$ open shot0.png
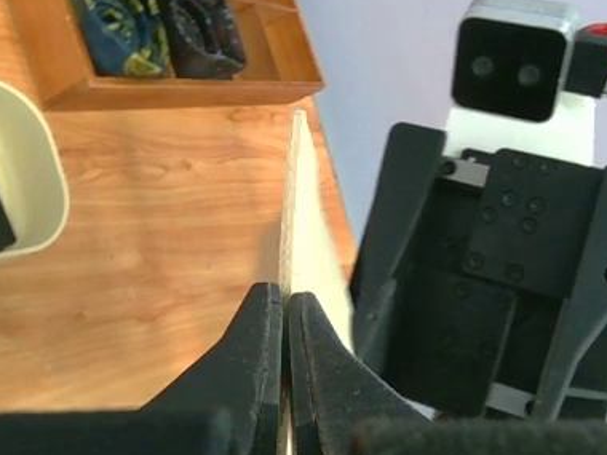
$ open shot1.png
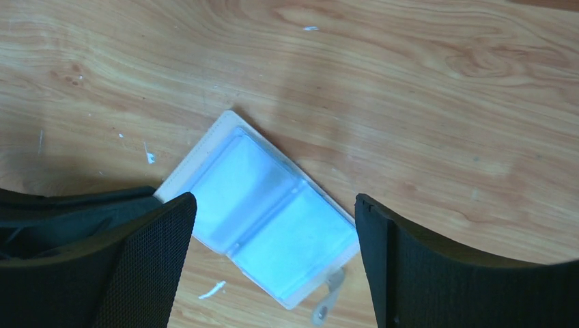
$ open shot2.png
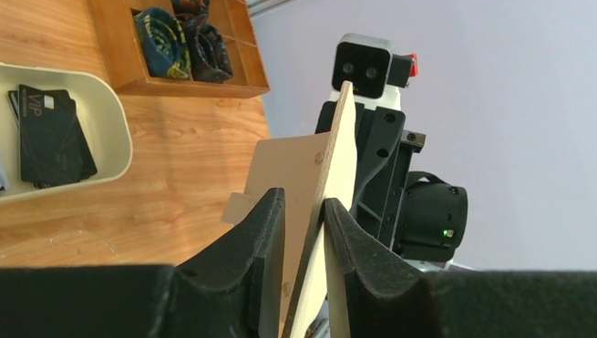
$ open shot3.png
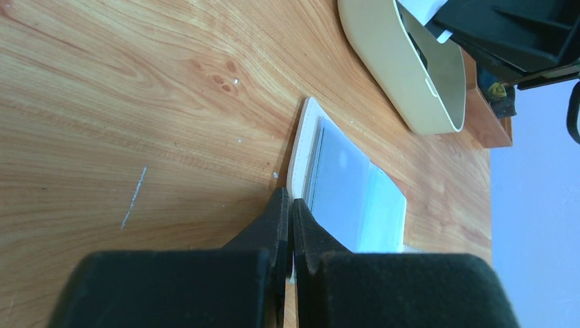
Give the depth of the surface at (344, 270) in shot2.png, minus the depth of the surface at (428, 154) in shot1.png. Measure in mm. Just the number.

-147

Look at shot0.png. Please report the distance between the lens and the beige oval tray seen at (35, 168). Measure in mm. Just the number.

412

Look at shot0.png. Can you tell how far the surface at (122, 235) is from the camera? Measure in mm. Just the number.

497

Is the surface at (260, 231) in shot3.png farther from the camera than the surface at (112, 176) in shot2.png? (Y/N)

N

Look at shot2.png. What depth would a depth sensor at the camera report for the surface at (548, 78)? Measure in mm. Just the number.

712

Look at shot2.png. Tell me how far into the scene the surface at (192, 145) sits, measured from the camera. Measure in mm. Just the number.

562

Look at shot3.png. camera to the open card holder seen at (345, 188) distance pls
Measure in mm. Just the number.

197

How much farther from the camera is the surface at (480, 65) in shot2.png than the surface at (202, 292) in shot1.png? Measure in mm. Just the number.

475

